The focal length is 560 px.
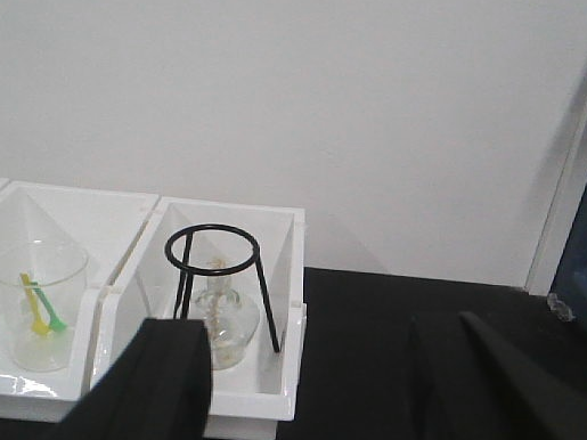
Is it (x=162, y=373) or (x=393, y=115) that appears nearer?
(x=162, y=373)

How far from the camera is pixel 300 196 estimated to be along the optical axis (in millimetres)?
683

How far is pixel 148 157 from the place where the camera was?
668mm

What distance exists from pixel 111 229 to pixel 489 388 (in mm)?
593

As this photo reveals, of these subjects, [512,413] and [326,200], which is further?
[326,200]

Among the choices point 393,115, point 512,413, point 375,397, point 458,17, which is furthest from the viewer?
point 393,115

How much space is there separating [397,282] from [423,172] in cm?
14.6

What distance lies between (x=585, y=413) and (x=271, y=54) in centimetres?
57.2

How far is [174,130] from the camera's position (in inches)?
25.61

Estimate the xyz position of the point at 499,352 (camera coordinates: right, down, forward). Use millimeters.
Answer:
(34, 22, 94)

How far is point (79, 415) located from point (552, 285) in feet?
2.353

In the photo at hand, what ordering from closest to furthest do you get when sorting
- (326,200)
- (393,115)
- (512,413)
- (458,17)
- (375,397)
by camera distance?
(512,413) → (375,397) → (458,17) → (393,115) → (326,200)

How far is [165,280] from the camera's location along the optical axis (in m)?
0.592

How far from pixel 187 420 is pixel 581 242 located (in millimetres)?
674

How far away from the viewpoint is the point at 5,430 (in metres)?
0.476

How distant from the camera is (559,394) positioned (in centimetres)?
8.1

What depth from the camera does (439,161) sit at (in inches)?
25.79

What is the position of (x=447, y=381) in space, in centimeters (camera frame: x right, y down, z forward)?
(2.5, 2.6, 9.0)

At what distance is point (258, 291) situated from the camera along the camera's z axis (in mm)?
559

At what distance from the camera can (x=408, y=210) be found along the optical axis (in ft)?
2.250

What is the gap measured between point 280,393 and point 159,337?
1.165 ft

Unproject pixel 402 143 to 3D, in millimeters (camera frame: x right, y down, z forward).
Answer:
(126, -89, 646)

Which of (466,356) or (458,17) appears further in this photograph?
(458,17)
